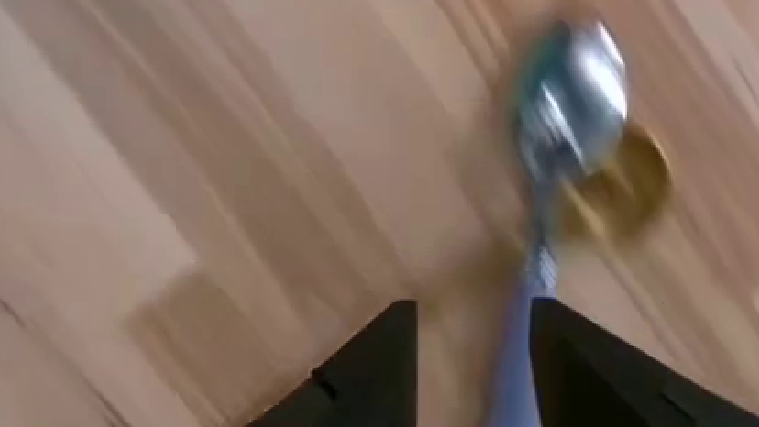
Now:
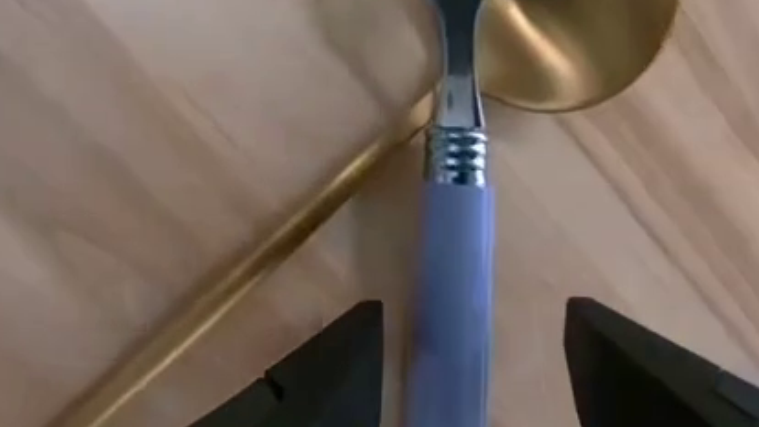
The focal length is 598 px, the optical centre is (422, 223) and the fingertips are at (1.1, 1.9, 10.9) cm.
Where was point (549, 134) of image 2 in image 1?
[597, 269]
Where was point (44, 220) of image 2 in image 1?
[295, 280]
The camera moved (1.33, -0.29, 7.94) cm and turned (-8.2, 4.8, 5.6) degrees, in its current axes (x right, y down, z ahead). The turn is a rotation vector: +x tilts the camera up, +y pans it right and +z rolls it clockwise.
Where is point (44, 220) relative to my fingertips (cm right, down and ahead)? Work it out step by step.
In image 1: (295, 280)
Lens distortion: small
Corrected for the turn = (295, 280) rotated by (8.2, -4.8, -5.6) degrees = (244, 209)
Parallax in x = 244 − 44 = 200 px
Pixels from centre = 244 − 422 = -178 px
Depth = (focal length × move right − pixels from centre × move ahead) / parallax = (598 × 1.33 − (-178) × 7.94) / 200 = (795.34 − (-1413.32)) / 200 = 2208.66 / 200 = 11.0 cm
Right of the camera = (x − centre x) × depth / focal length = (44 − 422) × 11.0 / 598 = -7.0 cm
Down from the camera = (y − centre y) × depth / focal length = (220 − 223) × 11.0 / 598 = -0.1 cm
Offset = (right, down, depth) − fingertips = (-7.0, -0.1, 11.0) − (1.1, 1.9, 10.9) = (-8.1, -2.0, 0.1) cm
If I closed now, would that point be between the fingertips? no
